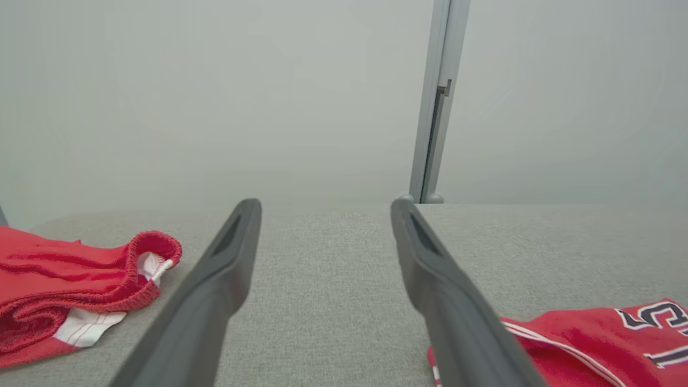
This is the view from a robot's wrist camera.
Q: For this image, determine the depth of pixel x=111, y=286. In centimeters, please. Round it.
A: 27 cm, roughly.
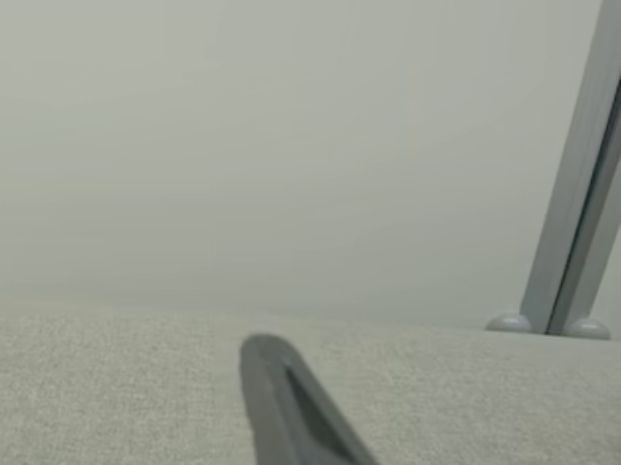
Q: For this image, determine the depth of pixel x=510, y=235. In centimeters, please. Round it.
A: 76 cm, roughly.
